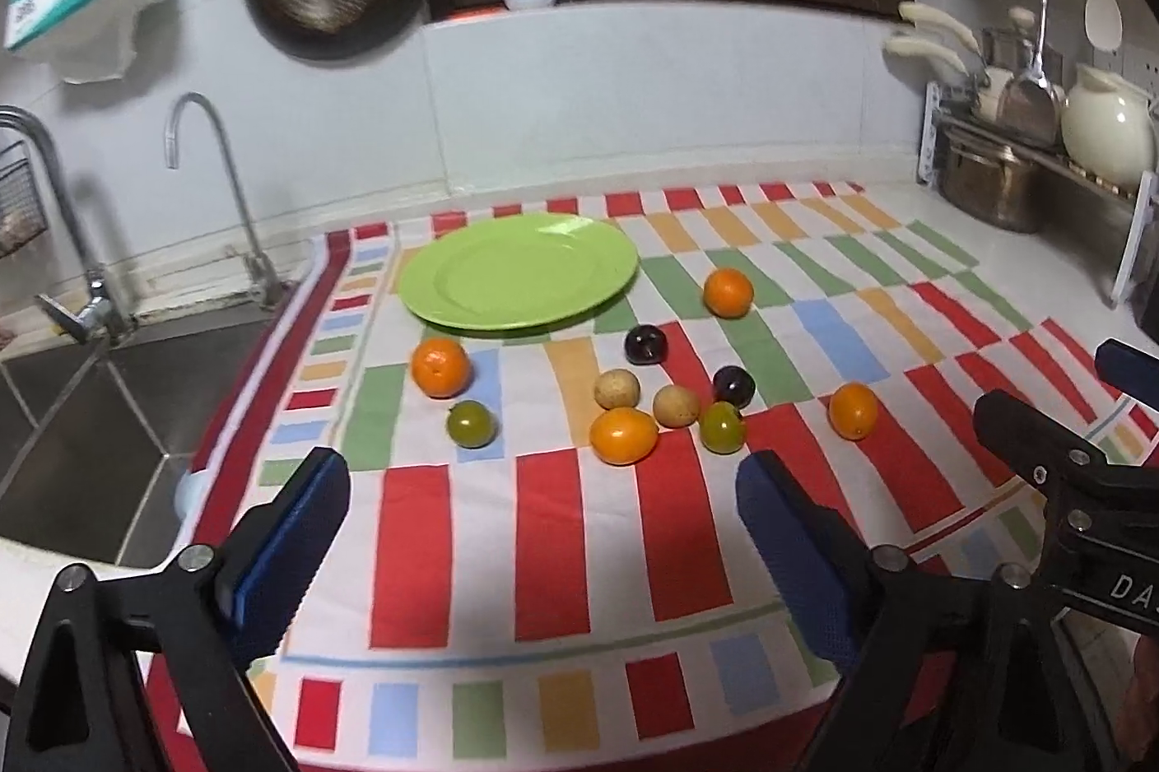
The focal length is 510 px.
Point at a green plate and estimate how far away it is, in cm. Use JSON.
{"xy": [520, 272], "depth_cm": 47.1}
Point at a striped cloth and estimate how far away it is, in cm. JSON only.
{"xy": [549, 546], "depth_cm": 23.2}
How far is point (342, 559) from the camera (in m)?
0.231
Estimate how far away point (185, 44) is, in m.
0.433
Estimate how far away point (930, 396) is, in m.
0.269
